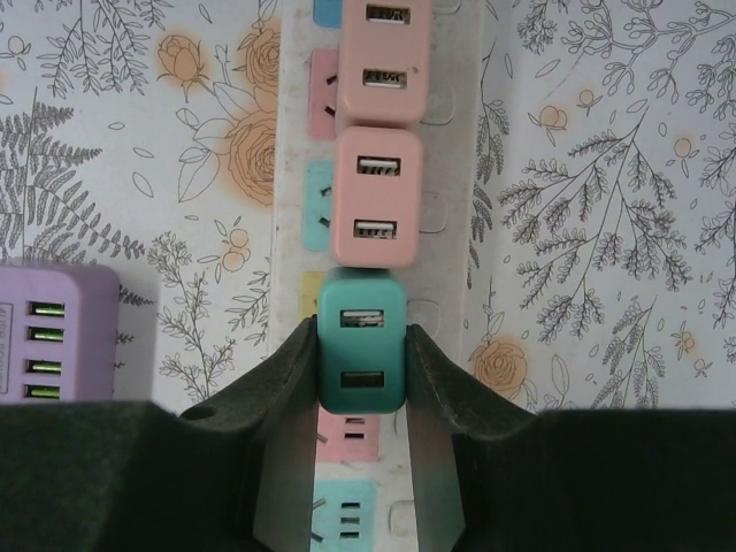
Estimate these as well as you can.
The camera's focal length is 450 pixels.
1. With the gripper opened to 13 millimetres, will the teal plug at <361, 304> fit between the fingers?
No
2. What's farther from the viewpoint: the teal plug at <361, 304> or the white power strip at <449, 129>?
white power strip
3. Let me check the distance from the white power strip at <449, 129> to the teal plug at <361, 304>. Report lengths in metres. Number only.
0.086
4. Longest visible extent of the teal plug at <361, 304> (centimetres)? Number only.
4.1
